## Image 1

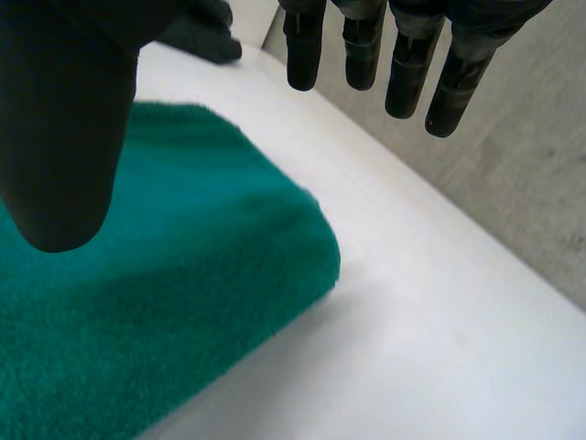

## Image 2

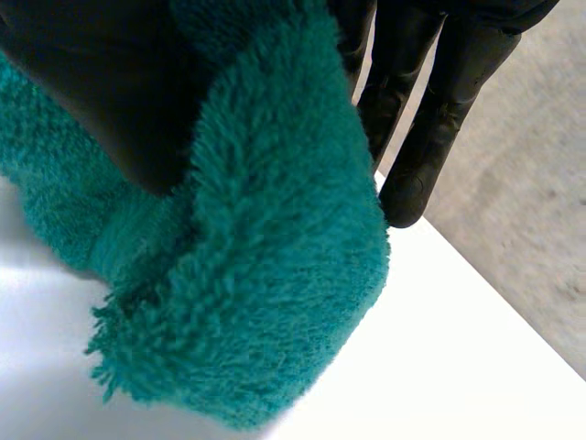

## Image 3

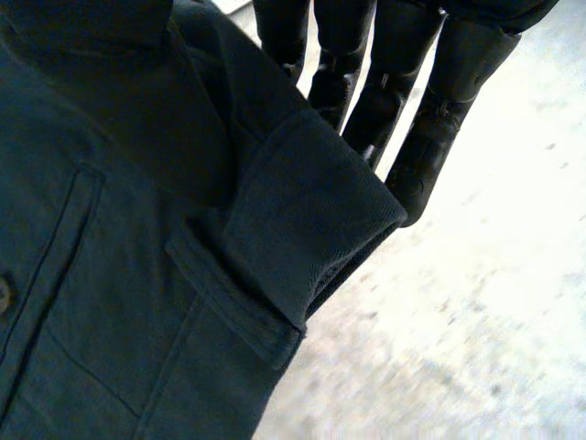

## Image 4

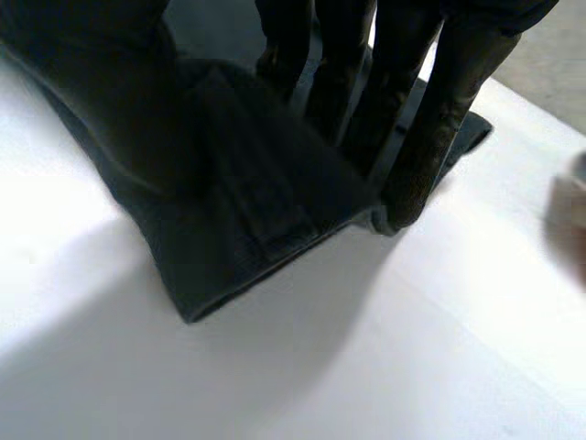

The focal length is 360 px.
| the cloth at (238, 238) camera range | 11.5 cm |
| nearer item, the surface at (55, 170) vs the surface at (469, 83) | the surface at (469, 83) |
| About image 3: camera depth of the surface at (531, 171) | 66.8 cm |
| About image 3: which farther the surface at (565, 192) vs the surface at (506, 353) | the surface at (565, 192) |
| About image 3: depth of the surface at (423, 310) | 53.6 cm |
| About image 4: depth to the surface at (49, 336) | 9.6 cm |
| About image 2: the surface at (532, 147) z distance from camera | 52.6 cm |
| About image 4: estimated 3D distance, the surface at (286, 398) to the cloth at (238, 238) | 5.1 cm |
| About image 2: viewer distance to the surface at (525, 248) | 52.4 cm |
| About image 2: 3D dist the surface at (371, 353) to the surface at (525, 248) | 43.3 cm |
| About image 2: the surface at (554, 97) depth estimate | 51.3 cm |
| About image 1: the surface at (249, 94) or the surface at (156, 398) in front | the surface at (156, 398) |
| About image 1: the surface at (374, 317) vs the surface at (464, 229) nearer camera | the surface at (374, 317) |
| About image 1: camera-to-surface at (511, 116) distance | 56.7 cm |
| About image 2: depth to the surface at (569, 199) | 49.4 cm |
